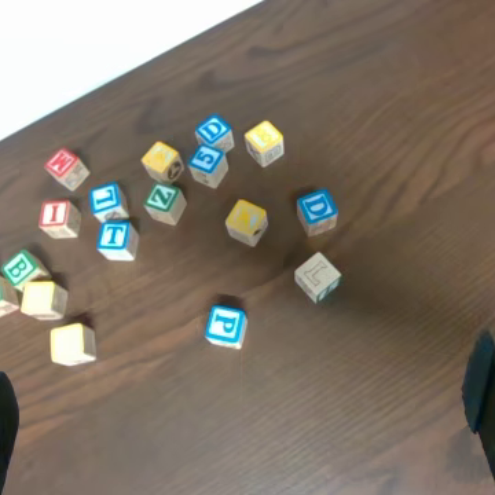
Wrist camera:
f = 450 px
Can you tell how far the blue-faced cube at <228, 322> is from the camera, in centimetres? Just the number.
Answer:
39
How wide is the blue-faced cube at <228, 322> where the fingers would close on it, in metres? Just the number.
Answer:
0.03
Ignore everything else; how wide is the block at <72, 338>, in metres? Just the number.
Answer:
0.04
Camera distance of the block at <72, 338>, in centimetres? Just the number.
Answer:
41
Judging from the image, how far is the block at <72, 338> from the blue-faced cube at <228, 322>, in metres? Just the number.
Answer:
0.14
